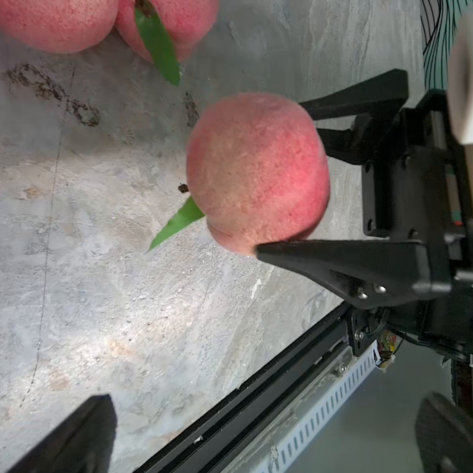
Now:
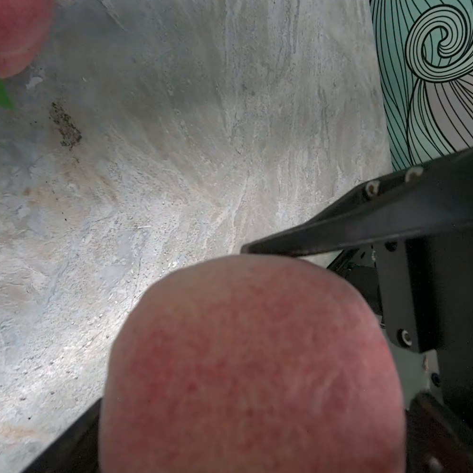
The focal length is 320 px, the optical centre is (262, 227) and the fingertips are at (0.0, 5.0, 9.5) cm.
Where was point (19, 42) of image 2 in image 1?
[192, 40]
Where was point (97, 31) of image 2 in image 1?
[222, 45]
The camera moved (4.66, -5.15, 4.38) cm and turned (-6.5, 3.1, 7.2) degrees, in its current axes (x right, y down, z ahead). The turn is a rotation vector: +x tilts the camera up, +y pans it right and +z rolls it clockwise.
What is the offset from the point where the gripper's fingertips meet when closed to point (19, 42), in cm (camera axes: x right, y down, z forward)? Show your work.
In image 1: (192, 40)
Lens distortion: small
Without the rotation = (192, 40) rotated by (6.5, -3.1, -7.2) degrees = (140, -3)
Disparity in x = 140 − 19 = 121 px
Pixels from centre = 140 − 262 = -122 px
Depth = (focal length × move right − pixels from centre × move ahead) ÷ disparity = (320 × 4.66 − (-122) × 4.38) ÷ 121 = (1491.2 − (-534.36)) ÷ 121 = 2025.56 ÷ 121 = 16.7 cm
Right of the camera ≈ -12.7 cm
Down from the camera ≈ -9.1 cm
From the fingertips = (right, down, depth) − fingertips = (-12.7, -9.1, 16.7) − (0.0, 5.0, 9.5) = (-12.7, -14.1, 7.2) cm
Between the fingers? no
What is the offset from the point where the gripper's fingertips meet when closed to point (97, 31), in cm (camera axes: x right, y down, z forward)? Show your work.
In image 1: (222, 45)
Lens distortion: small
Without the rotation = (222, 45) rotated by (6.5, -3.1, -7.2) degrees = (174, 0)
Disparity in x = 174 − 97 = 77 px
Pixels from centre = 174 − 262 = -88 px
Depth = (focal length × move right − pixels from centre × move ahead) ÷ disparity = (320 × 4.66 − (-88) × 4.38) ÷ 77 = (1491.2 − (-385.44)) ÷ 77 = 1876.64 ÷ 77 = 24.4 cm
Right of the camera ≈ -12.6 cm
Down from the camera ≈ -14.1 cm
From the fingertips = (right, down, depth) − fingertips = (-12.6, -14.1, 24.4) − (0.0, 5.0, 9.5) = (-12.6, -19.1, 14.9) cm
Between the fingers? no
